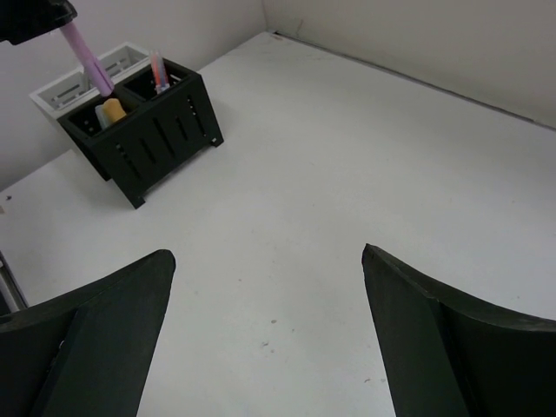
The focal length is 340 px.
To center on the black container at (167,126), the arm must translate left.
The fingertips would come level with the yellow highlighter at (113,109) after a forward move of 34.7 cm.
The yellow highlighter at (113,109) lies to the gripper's left.
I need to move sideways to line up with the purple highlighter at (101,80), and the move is 22.0 cm to the left.
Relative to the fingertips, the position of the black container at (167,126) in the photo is higher.
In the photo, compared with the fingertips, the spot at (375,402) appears lower.
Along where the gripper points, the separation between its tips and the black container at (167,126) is 33.3 cm.
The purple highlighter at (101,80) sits 43.1 cm from the camera.
